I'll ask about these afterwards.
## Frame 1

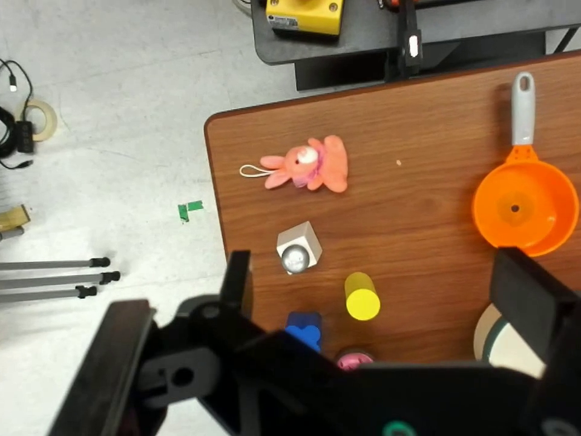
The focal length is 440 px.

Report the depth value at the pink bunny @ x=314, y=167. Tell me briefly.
The camera depth at the pink bunny @ x=314, y=167 is 42.3 centimeters.
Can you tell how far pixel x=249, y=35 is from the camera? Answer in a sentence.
From the viewpoint of this photo, pixel x=249, y=35 is 117.5 centimeters away.
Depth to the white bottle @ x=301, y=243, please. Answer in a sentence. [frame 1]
From the look of it, the white bottle @ x=301, y=243 is 40.3 centimeters from the camera.
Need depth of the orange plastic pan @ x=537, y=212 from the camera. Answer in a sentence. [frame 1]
The range from the camera to the orange plastic pan @ x=537, y=212 is 42.8 centimeters.
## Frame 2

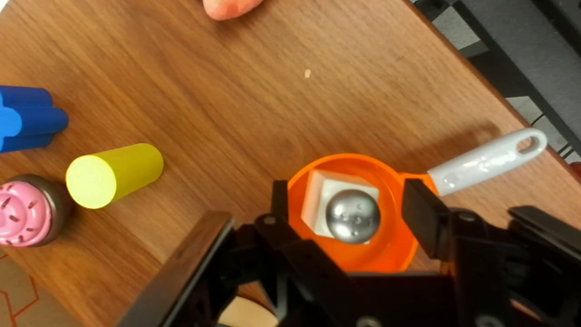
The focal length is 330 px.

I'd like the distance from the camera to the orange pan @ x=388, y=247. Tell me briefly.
The orange pan @ x=388, y=247 is at a depth of 22.6 centimeters.
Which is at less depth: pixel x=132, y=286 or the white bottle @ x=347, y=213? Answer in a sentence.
Between pixel x=132, y=286 and the white bottle @ x=347, y=213, the one that comes first in depth is the white bottle @ x=347, y=213.
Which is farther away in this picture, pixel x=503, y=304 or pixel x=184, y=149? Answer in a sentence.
Between pixel x=184, y=149 and pixel x=503, y=304, the one that lies farther from the camera is pixel x=184, y=149.
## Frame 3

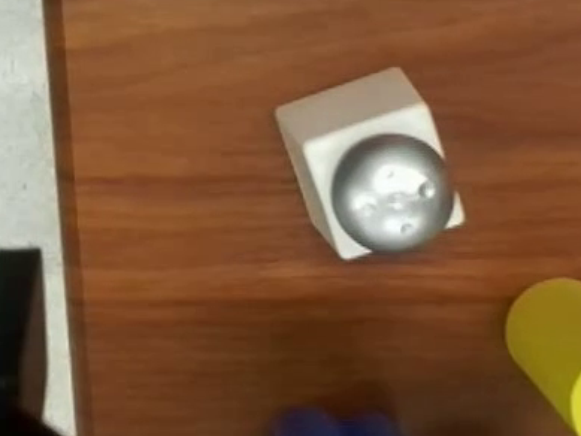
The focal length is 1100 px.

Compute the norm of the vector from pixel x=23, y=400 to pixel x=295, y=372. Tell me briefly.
As the crow flies, pixel x=23, y=400 to pixel x=295, y=372 is 20.5 centimeters.
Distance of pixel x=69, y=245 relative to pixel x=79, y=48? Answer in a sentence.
A straight line from pixel x=79, y=48 to pixel x=69, y=245 would be 5.7 centimeters long.
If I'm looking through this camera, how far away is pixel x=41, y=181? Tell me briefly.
Along the camera's viewing axis, pixel x=41, y=181 is 106.7 centimeters out.
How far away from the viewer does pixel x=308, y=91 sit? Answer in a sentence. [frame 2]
From the look of it, pixel x=308, y=91 is 22.5 centimeters from the camera.
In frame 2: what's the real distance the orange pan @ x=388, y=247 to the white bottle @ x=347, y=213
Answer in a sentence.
Going straight from the orange pan @ x=388, y=247 to the white bottle @ x=347, y=213 covers 8.9 centimeters.
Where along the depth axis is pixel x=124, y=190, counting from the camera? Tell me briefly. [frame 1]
Pixel x=124, y=190 sits 128.4 centimeters from the camera.
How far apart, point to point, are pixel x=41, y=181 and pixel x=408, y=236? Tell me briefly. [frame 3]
The straight-line distance between pixel x=41, y=181 and pixel x=408, y=236 is 87.7 centimeters.
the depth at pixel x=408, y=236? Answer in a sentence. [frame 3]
From where the picture was taken, pixel x=408, y=236 is about 23.5 centimeters away.
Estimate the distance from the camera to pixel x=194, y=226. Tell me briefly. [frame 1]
Measured from the camera, pixel x=194, y=226 is 127.1 centimeters away.
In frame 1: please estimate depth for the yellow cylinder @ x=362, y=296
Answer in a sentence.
The yellow cylinder @ x=362, y=296 appears at a camera distance of 40.2 centimeters.
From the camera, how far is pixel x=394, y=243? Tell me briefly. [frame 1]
The camera sees pixel x=394, y=243 at a depth of 45.6 centimeters.
